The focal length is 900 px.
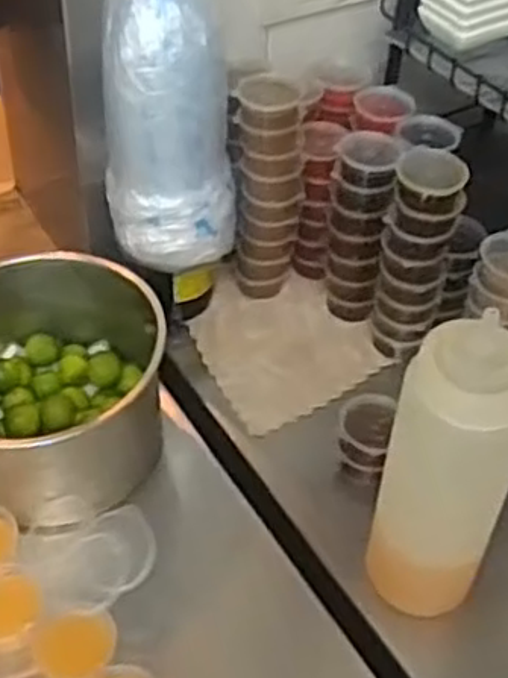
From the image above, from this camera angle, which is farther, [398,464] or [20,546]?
[20,546]

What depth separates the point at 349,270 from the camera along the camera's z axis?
781 mm

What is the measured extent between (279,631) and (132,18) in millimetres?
411

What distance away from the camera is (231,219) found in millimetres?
732

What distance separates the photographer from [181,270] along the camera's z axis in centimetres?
73.6

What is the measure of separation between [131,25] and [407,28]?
0.953 ft

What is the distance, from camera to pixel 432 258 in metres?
0.690

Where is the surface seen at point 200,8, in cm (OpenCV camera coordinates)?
(-3.6, -22.3, 58.6)

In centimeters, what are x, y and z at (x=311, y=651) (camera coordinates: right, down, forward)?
(3.6, 19.6, 59.2)

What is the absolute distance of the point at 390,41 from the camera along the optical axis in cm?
78.5

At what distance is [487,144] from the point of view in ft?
3.179

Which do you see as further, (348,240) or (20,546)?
(348,240)

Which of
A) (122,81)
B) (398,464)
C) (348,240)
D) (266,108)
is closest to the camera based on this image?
(398,464)

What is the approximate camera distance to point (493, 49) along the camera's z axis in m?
0.768

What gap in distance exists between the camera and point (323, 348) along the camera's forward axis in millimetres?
761

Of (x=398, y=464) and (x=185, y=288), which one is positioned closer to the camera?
(x=398, y=464)

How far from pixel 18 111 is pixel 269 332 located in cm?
32.4

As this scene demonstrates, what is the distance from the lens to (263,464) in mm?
706

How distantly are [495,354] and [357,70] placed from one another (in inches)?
16.36

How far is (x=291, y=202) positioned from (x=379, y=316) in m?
0.121

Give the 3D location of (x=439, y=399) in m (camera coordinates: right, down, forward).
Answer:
(0.099, 0.032, 0.488)

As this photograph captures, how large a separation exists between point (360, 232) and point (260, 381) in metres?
0.149

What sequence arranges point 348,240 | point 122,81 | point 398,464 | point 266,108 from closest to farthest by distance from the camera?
point 398,464 < point 122,81 < point 266,108 < point 348,240
